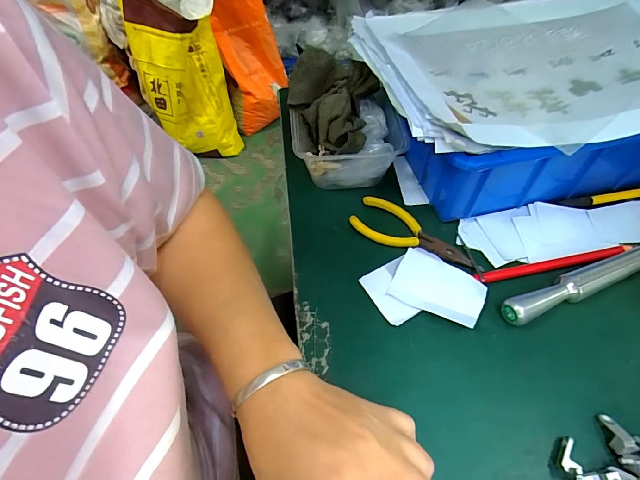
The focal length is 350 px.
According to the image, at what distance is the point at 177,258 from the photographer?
25.8cm

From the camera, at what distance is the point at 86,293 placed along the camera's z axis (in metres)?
0.15

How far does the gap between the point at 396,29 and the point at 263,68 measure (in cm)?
148.7

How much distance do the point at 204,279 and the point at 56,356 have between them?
11.5 centimetres

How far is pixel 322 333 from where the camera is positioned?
0.938ft

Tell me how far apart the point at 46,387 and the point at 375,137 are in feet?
1.06

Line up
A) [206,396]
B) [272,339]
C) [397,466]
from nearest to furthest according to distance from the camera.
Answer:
[397,466]
[272,339]
[206,396]

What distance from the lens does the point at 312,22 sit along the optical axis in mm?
2072

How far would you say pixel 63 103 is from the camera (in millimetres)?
148

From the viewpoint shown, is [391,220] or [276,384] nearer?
[276,384]

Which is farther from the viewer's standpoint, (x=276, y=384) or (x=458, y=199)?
(x=458, y=199)

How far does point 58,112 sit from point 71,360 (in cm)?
10.3

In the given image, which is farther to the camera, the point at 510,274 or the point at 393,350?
the point at 510,274

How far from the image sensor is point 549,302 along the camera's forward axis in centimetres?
28.1

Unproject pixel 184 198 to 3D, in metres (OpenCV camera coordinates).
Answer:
(-0.099, -0.030, 0.261)

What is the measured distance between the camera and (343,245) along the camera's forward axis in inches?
13.26

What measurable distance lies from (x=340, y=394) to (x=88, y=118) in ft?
0.66

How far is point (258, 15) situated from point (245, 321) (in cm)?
176.1

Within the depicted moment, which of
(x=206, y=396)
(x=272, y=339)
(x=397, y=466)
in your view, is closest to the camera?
(x=397, y=466)

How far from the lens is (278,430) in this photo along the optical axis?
0.19m

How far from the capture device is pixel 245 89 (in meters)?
1.68

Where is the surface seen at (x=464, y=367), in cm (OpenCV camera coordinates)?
(11.0, 9.7, 26.5)

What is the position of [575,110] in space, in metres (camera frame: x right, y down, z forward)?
(0.221, -0.112, 0.300)
